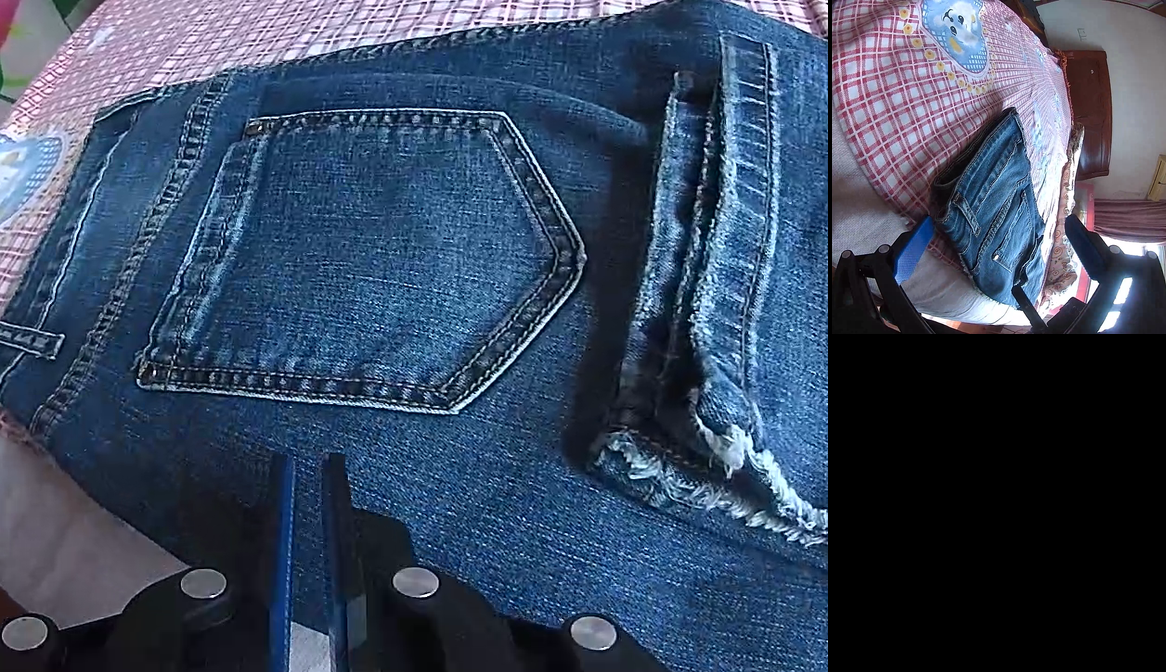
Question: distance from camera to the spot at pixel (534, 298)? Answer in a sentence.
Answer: It's roughly 15.9 centimeters from the lens.

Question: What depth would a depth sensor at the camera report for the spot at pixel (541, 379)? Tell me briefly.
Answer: Roughly 14.7 centimeters from the viewpoint.

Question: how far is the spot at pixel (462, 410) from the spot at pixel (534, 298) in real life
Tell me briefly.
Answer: About 3.8 centimeters apart.

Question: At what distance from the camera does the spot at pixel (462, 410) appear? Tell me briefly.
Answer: 14.9 centimeters or so.

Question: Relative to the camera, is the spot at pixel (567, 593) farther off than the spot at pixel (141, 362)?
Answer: no

